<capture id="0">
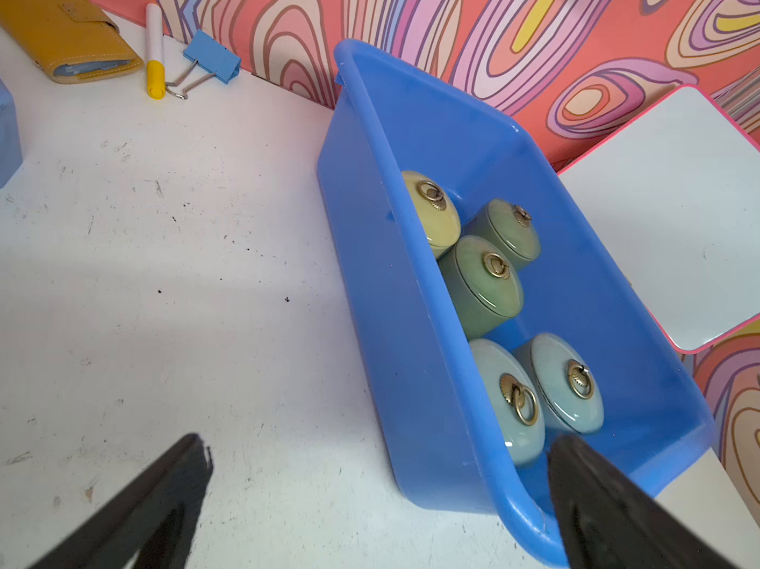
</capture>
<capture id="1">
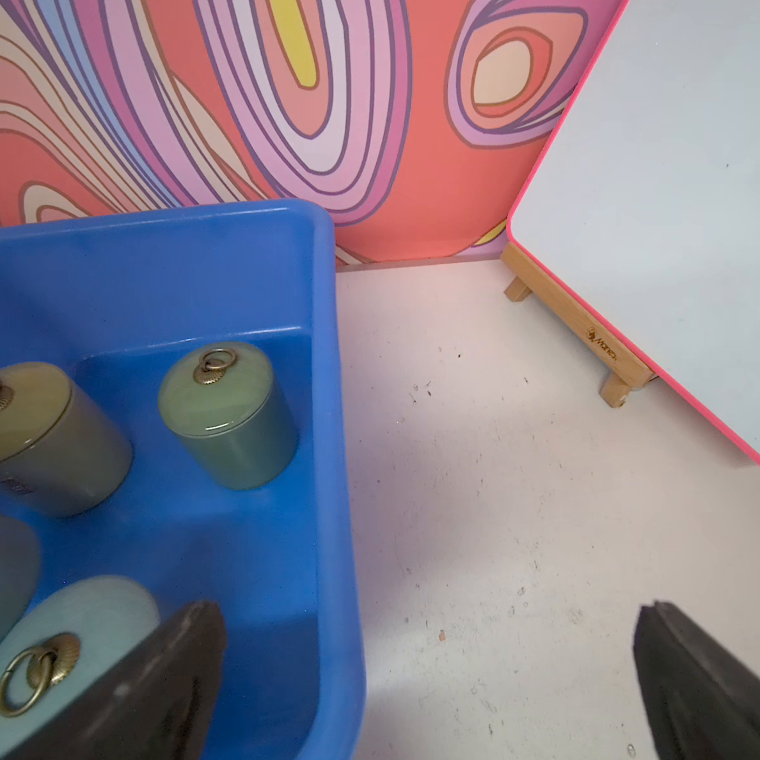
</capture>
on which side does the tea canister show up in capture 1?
Left
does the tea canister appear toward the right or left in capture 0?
Right
